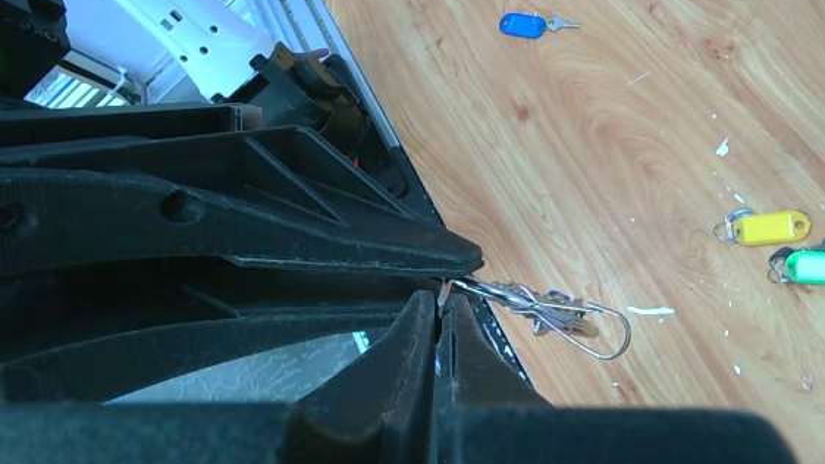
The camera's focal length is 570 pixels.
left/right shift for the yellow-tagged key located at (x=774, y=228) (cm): right: 23
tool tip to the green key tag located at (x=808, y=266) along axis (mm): 154
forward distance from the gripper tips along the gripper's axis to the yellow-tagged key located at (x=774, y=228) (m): 0.19
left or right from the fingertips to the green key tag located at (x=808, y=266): right
